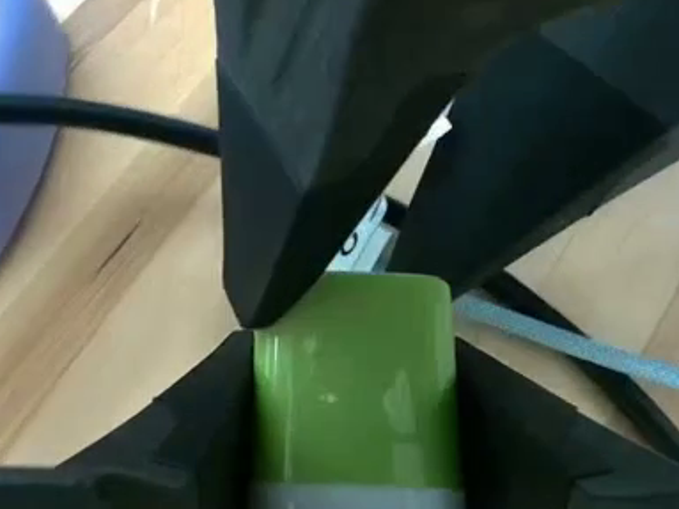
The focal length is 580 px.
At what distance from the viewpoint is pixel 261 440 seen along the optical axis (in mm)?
85

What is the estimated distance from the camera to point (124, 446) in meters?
0.06

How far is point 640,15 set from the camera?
0.09 m

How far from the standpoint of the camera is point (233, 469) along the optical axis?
0.07 metres

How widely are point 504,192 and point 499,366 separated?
0.101 ft

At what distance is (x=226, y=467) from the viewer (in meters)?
0.07

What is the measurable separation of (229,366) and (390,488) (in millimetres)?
29

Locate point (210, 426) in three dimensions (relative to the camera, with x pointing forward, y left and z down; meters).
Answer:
(0.065, 0.015, 0.020)

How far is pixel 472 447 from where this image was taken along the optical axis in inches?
3.22

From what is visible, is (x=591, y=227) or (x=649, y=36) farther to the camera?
(x=591, y=227)

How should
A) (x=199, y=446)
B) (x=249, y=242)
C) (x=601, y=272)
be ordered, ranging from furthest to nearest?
1. (x=601, y=272)
2. (x=249, y=242)
3. (x=199, y=446)

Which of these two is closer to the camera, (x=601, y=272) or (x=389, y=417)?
(x=389, y=417)

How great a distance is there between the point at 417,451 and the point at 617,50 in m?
0.07

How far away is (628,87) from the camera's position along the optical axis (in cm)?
9.0

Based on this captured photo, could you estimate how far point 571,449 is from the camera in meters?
0.07

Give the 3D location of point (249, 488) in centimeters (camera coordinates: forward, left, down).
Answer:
(8.4, 1.4, 3.5)

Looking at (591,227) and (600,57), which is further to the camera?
(591,227)

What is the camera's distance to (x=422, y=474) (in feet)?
0.27

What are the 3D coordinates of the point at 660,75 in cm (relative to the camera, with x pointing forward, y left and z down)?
(8.7, -4.6, -2.6)

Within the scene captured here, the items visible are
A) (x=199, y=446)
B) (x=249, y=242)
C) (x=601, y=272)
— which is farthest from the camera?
(x=601, y=272)

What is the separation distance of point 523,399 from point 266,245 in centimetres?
4.0

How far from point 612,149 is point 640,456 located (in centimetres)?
4.6
